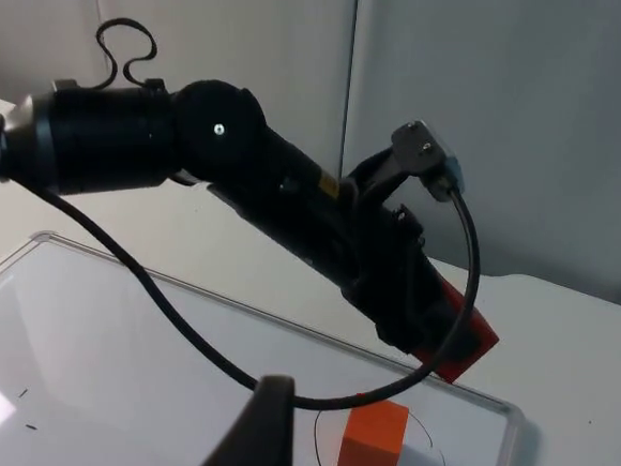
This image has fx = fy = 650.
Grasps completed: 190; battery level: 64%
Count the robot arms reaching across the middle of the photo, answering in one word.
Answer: One
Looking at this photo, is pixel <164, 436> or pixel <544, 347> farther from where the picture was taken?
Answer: pixel <544, 347>
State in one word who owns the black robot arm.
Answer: Unknown
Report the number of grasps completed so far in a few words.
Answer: 190 grasps completed
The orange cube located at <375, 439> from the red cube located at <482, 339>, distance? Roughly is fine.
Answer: approximately 6 in
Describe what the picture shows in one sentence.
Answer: A black robot arm holds a red block above a white board, where an orange block sits within a thin drawn curve.
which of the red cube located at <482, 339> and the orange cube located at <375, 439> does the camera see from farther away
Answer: the orange cube
